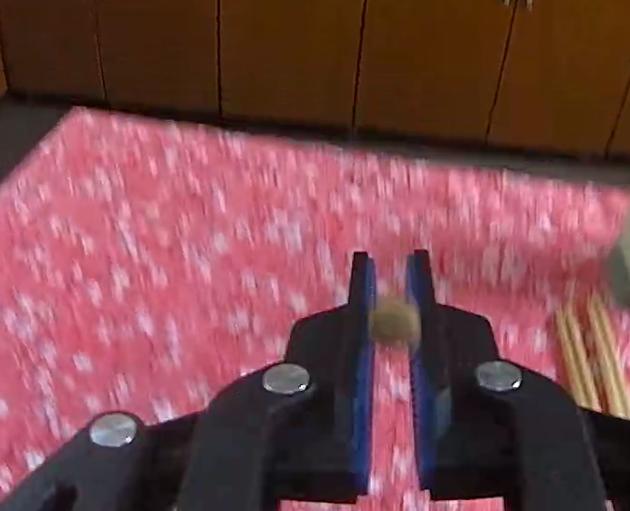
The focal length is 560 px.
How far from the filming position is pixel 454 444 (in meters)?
0.07

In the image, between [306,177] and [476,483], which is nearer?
[476,483]

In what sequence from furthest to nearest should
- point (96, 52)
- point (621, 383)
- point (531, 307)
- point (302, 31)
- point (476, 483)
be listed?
point (96, 52)
point (302, 31)
point (531, 307)
point (621, 383)
point (476, 483)

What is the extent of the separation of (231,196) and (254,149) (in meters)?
0.06

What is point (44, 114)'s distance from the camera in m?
1.56

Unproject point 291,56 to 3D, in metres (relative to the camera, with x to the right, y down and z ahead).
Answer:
(-0.067, -0.508, 1.376)

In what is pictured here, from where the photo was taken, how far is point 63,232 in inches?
13.83

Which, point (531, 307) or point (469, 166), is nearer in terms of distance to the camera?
point (531, 307)

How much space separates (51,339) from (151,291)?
0.07 metres

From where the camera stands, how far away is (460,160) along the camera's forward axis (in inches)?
58.37

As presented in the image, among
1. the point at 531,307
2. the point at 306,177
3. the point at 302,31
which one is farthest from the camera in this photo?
the point at 302,31

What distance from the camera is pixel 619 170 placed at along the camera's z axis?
4.832 ft

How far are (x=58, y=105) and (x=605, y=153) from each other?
1674 mm

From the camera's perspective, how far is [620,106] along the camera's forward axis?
1.33 metres

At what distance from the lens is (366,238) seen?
36.7 cm

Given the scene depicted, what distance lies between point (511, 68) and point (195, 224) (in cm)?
119.6

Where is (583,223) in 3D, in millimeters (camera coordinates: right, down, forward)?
(198, -18, 383)

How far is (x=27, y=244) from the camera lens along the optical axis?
13.36 inches

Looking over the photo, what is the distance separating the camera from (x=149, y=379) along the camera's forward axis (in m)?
0.28

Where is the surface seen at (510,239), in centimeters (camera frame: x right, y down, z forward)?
(13.3, -0.9, 37.0)

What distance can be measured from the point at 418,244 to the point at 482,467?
30.0 centimetres

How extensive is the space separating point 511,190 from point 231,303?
0.747ft

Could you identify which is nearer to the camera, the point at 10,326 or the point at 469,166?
the point at 10,326
